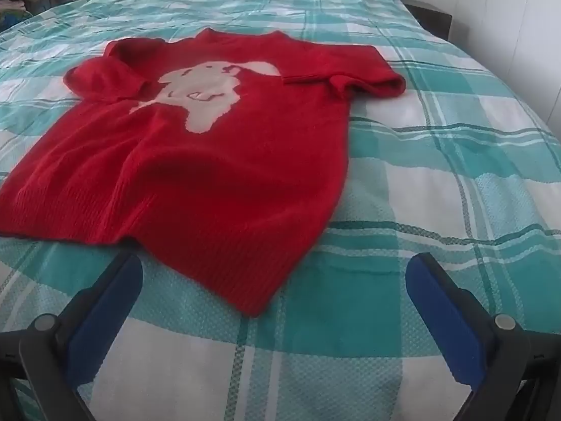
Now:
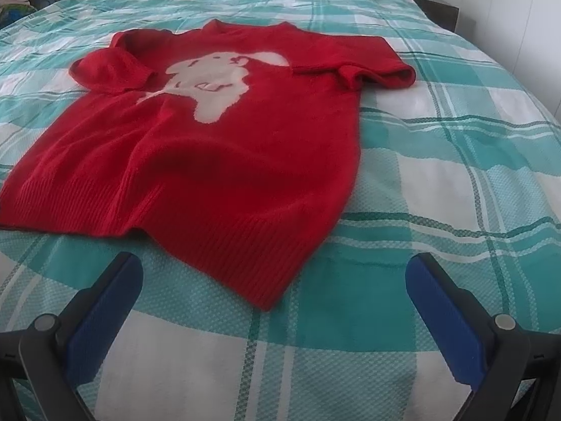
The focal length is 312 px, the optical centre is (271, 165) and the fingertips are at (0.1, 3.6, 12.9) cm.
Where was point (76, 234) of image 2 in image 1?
[71, 242]
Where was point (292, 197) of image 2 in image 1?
[282, 206]
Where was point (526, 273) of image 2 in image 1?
[514, 280]
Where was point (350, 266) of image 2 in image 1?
[338, 274]
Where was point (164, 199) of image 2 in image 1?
[156, 208]
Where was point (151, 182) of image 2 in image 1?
[143, 191]
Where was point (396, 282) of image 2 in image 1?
[384, 289]
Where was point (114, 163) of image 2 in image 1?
[107, 172]
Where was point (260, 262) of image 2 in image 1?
[249, 270]
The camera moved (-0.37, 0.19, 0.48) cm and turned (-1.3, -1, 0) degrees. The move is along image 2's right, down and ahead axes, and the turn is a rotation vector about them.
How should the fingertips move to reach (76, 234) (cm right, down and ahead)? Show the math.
Same point in image 1: (71, 242)
Lens distortion: too large to triangulate
Estimated depth ≈ 19.3 cm
Right of the camera ≈ -14.3 cm
Down from the camera ≈ 5.0 cm
From the fingertips = (right, down, depth) − fingertips = (-14.3, 5.0, 19.3) − (0.1, 3.6, 12.9) = (-14.4, 1.4, 6.4) cm
Between the fingers? no
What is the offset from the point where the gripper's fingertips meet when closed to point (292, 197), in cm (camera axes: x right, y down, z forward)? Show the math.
Same point in image 1: (282, 206)
Lens distortion: small
Corrected for the turn = (282, 206) rotated by (1.3, 1, 0) degrees = (287, 199)
Disparity in x = 287 − 292 = -5 px, too small to triangulate
Estimated depth ≈ 20.9 cm
Right of the camera = (x − centre x) × depth / focal length = (292 − 271) × 20.9 / 312 = 1.4 cm
Down from the camera = (y − centre y) × depth / focal length = (197 − 165) × 20.9 / 312 = 2.1 cm
From the fingertips = (right, down, depth) − fingertips = (1.4, 2.1, 20.9) − (0.1, 3.6, 12.9) = (1.3, -1.5, 8.0) cm
Between the fingers? no
